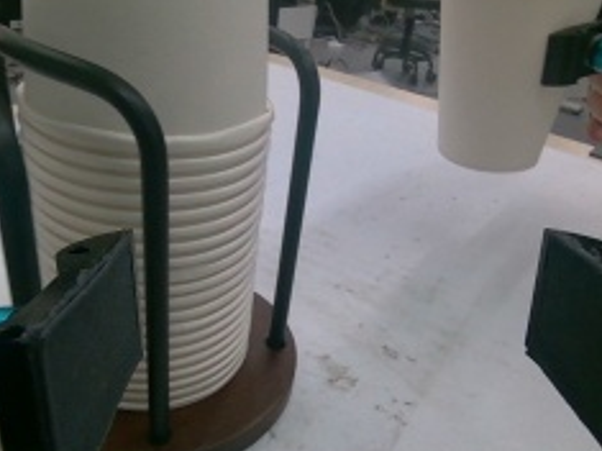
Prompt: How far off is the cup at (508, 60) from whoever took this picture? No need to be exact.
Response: 258mm.

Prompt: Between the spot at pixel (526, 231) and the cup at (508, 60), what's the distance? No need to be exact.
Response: 155mm.

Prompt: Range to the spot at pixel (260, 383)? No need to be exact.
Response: 210mm.

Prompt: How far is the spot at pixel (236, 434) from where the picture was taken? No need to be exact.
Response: 188mm.

